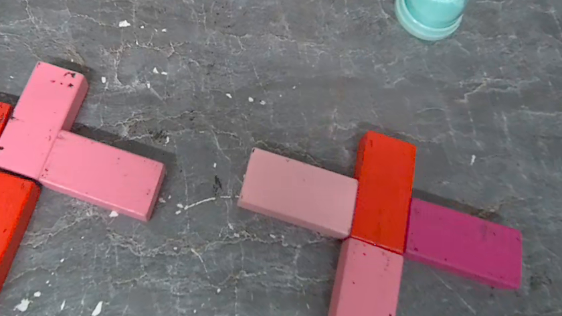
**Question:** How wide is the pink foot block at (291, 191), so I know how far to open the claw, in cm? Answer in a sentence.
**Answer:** The width of the pink foot block at (291, 191) is 3.0 cm.

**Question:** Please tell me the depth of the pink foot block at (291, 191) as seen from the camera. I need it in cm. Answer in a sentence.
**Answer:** The pink foot block at (291, 191) is at a depth of 24.0 cm.

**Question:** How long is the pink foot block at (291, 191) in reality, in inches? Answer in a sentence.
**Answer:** The physical length of the pink foot block at (291, 191) comes to roughly 2.4 in.

